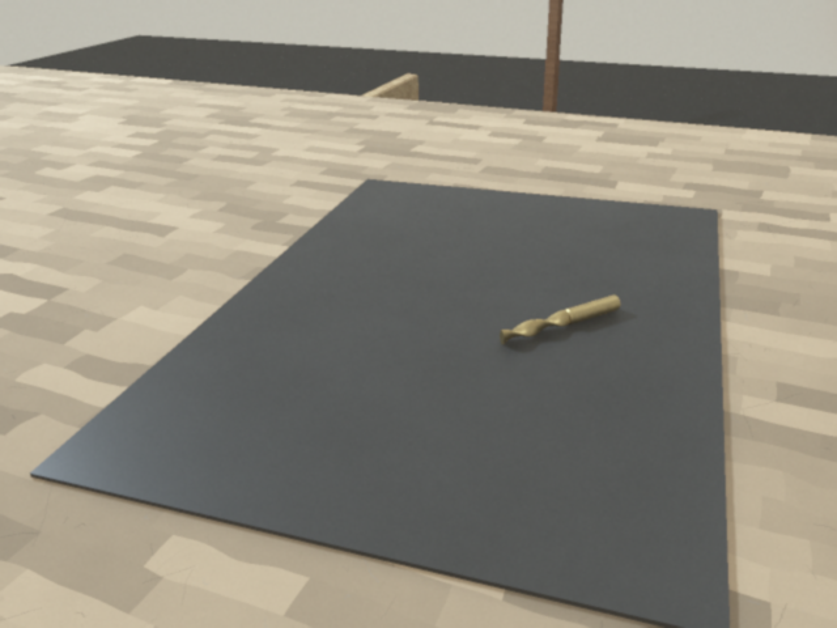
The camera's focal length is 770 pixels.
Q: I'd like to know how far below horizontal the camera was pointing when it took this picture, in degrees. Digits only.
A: 29
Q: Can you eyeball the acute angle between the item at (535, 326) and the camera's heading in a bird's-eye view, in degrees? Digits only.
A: 63
